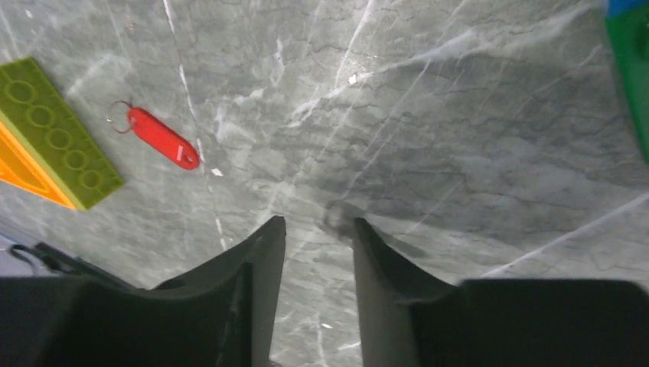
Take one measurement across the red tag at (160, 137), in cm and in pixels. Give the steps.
True size: about 4.9 cm
Edges: (128, 113), (197, 164)
Apparent size = sqrt((197 - 128)^2 + (164 - 113)^2) = 86 px
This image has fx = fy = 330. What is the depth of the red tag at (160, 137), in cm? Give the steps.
Distance from the camera = focal length * true size / apparent size = 330 * 4.9 / 86 = 18.8 cm
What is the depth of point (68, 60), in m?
0.19
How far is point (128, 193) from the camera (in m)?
0.26
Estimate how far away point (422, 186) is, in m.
0.14
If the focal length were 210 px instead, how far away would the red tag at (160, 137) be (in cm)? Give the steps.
Distance from the camera = focal length * true size / apparent size = 210 * 4.9 / 86 = 12.0 cm
